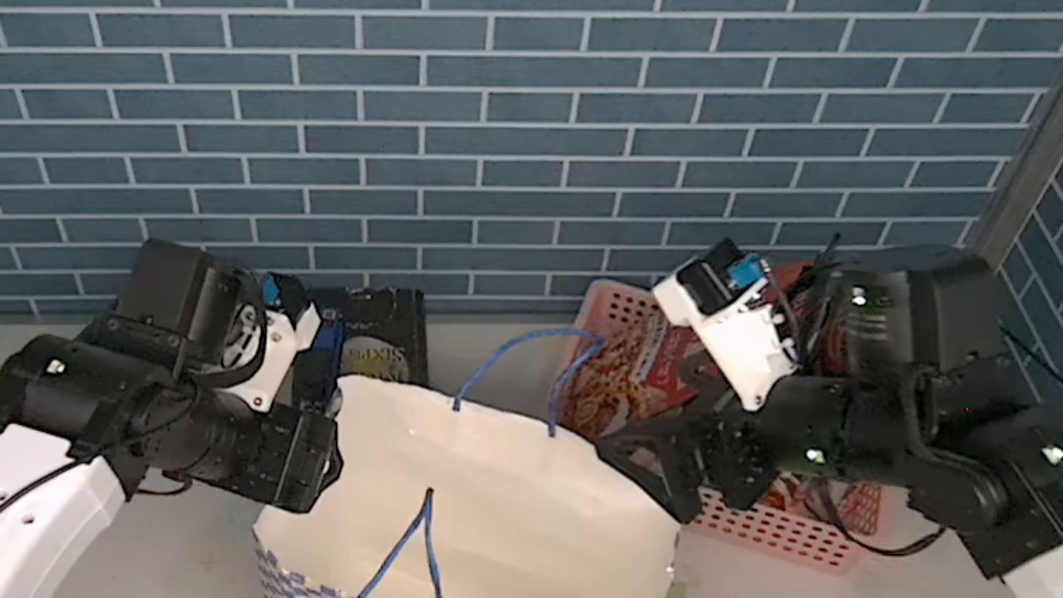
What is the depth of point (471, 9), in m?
0.975
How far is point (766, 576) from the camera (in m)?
1.019
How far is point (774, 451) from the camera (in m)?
0.598
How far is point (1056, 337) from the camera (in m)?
1.077
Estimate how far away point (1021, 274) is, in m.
1.144
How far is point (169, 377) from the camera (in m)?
0.540
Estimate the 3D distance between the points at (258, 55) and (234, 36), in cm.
2.9
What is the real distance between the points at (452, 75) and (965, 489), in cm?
70.1
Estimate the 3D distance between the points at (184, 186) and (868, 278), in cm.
80.1
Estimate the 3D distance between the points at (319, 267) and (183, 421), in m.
0.685
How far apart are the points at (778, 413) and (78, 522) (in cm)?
38.4
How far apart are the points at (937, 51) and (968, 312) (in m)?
0.644
